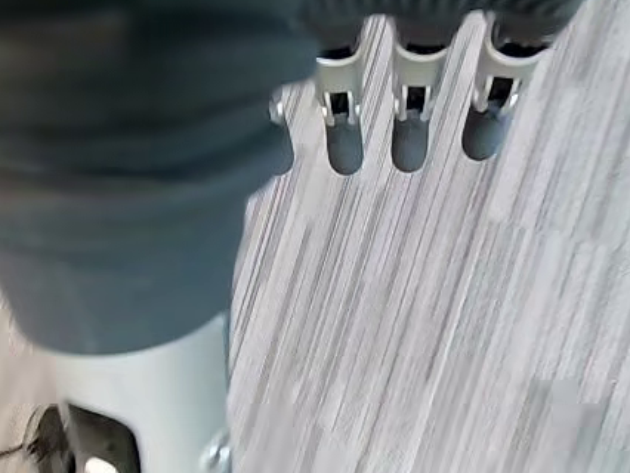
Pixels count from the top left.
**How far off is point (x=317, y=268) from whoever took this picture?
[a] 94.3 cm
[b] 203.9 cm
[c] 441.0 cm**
a

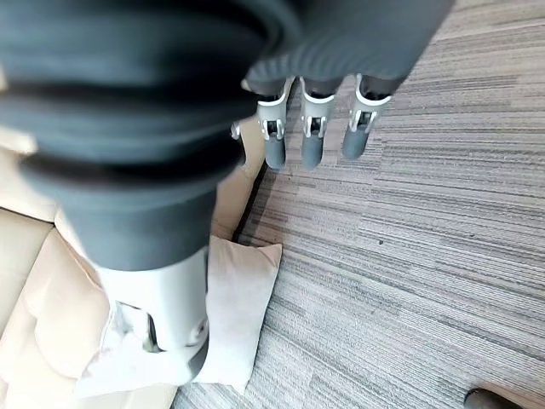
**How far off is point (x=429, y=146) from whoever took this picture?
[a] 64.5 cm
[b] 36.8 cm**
a

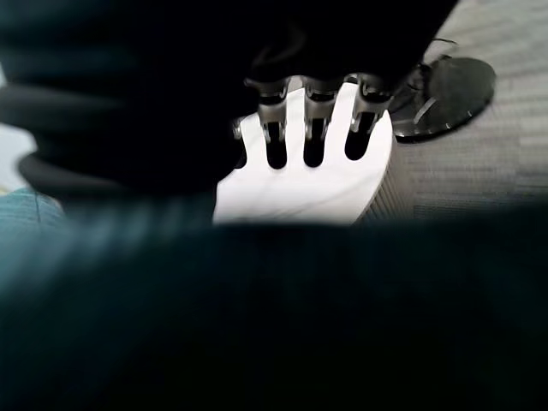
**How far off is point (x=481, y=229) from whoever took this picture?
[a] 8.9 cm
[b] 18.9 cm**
a

